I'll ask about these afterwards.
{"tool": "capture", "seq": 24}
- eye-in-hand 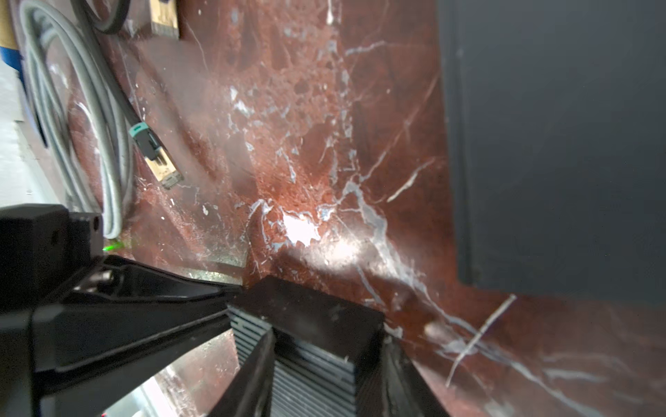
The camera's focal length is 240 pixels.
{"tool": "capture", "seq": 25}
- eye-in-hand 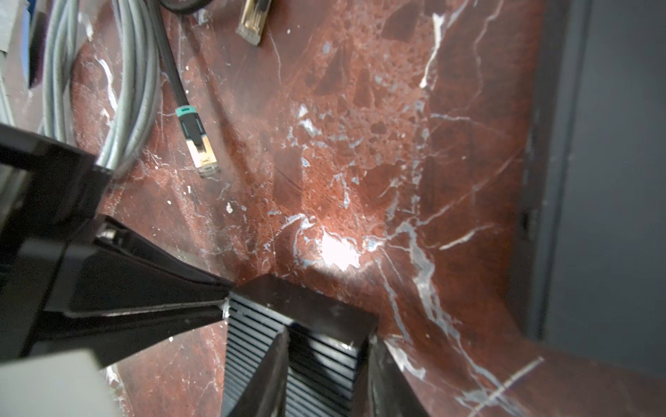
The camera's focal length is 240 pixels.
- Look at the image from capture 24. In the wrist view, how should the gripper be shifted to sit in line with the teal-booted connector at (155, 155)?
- Left: 9.6 centimetres / up: 5.3 centimetres
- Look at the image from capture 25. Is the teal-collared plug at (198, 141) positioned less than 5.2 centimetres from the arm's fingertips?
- No
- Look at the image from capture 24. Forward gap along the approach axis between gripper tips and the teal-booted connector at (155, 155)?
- 7.4 centimetres
